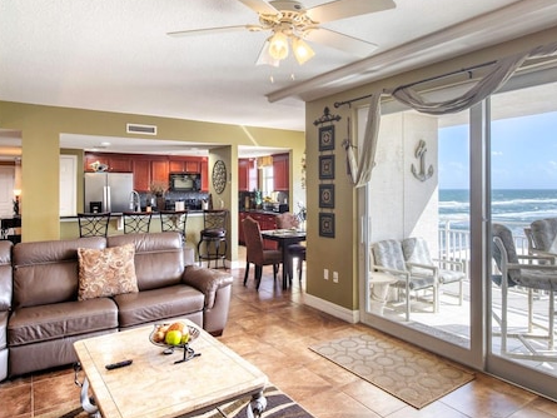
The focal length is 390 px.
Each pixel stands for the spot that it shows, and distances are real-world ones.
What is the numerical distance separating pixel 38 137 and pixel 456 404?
574 cm

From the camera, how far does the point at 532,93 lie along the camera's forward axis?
8.97 feet

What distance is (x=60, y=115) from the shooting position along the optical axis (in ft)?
18.2

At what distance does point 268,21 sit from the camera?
2122 mm

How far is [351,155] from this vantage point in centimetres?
412

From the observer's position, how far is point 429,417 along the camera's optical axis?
2480mm

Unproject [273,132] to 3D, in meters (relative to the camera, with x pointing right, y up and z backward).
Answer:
(-0.09, 1.54, -7.61)

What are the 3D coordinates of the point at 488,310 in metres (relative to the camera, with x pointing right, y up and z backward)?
(1.67, -0.80, -3.00)

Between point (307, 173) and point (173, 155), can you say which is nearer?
point (307, 173)

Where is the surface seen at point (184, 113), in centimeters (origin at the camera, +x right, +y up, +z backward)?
(-145, 151, -606)

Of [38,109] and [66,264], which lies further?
[38,109]

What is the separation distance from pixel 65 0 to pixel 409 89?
105 inches

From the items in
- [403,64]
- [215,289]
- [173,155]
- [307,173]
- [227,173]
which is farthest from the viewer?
[173,155]

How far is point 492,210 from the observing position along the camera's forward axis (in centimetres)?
297

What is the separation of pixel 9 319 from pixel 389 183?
3561mm

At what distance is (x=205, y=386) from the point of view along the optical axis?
197 centimetres

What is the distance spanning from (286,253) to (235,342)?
2.06m

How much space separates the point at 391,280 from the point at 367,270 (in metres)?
0.28

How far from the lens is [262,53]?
97.0 inches

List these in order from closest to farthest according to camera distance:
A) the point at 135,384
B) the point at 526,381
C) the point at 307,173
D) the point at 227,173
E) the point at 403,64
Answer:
the point at 135,384
the point at 526,381
the point at 403,64
the point at 307,173
the point at 227,173

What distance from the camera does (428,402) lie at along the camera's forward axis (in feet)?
8.66

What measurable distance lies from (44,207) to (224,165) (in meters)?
2.99

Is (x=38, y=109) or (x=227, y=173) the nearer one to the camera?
(x=38, y=109)
